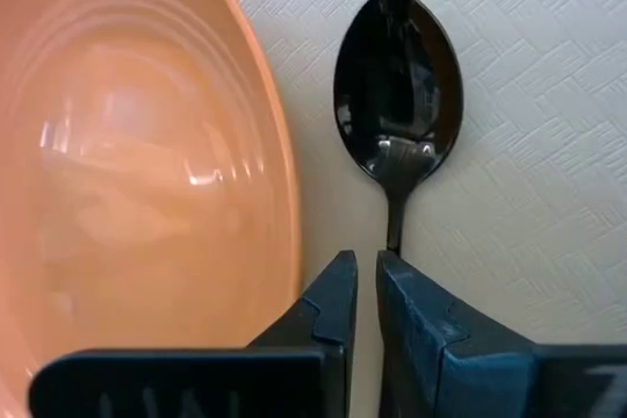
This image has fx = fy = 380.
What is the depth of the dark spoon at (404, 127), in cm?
11.6
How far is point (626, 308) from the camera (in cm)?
10.2
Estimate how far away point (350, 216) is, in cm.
13.3
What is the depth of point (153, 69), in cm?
15.4
